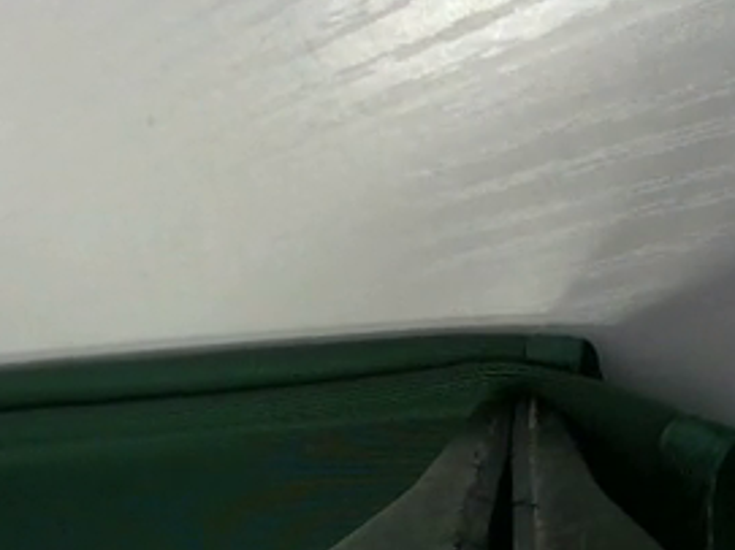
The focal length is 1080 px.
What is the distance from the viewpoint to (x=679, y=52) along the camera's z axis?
115 millimetres

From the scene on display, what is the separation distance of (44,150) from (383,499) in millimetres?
76

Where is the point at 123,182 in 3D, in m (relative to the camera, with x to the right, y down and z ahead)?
(-0.036, -0.014, 0.171)

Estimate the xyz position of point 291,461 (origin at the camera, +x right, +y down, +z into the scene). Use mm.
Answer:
(-12, 31, 182)

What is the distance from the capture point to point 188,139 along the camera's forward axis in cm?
16.0

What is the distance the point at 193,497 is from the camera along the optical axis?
20.0cm

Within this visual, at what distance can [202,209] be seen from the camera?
0.165 meters

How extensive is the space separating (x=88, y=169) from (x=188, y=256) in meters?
0.020

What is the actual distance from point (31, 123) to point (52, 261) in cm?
2.4

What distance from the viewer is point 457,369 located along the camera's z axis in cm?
15.2

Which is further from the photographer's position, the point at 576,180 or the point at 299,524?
the point at 299,524

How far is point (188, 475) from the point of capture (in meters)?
0.198

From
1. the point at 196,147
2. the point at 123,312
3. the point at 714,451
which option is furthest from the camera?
the point at 123,312

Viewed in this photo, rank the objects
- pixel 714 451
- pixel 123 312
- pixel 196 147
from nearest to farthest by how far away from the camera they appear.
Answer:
1. pixel 714 451
2. pixel 196 147
3. pixel 123 312

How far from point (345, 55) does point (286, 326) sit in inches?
1.81

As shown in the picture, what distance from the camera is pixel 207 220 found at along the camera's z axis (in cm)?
16.5

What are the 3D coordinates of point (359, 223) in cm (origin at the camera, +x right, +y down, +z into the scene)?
(-0.1, -0.7, 15.0)

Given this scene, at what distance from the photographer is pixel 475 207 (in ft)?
0.457

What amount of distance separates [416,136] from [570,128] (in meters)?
0.022

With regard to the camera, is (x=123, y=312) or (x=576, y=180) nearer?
(x=576, y=180)

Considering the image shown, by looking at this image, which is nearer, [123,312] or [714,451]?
[714,451]

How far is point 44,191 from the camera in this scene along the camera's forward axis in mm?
181

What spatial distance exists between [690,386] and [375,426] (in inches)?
2.08
